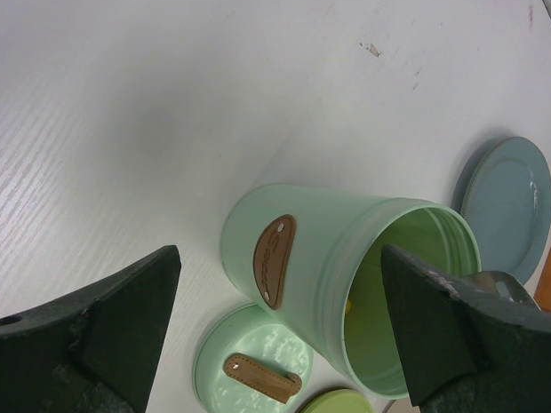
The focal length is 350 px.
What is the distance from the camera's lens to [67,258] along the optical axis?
9.16 inches

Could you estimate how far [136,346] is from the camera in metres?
0.106

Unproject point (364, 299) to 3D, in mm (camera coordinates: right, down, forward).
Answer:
(67, 70, 259)

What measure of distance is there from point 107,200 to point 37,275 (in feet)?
0.210

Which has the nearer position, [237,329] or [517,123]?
[237,329]

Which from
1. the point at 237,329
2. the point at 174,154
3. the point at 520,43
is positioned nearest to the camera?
the point at 174,154

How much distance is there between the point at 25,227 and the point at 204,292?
0.131 metres

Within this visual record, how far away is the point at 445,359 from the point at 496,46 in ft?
1.571

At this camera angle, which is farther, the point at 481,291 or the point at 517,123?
the point at 517,123

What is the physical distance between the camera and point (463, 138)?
416 millimetres

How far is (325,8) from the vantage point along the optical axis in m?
0.304

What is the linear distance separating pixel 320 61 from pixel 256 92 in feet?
0.234

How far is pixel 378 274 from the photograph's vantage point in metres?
0.266

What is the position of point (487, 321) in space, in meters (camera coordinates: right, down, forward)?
(0.043, 0.024, 0.069)

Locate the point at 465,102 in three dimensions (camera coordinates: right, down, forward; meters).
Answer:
(0.229, -0.126, 0.410)

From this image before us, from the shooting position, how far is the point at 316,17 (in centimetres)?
30.1

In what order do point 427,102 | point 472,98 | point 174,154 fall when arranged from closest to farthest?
point 174,154 → point 427,102 → point 472,98

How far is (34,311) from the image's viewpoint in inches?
3.29

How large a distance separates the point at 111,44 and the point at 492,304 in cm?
25.5

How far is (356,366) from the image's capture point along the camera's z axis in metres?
0.198

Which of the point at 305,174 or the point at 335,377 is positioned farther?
the point at 335,377

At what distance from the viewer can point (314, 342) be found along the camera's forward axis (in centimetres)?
18.0

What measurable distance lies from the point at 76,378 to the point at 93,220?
0.595 ft
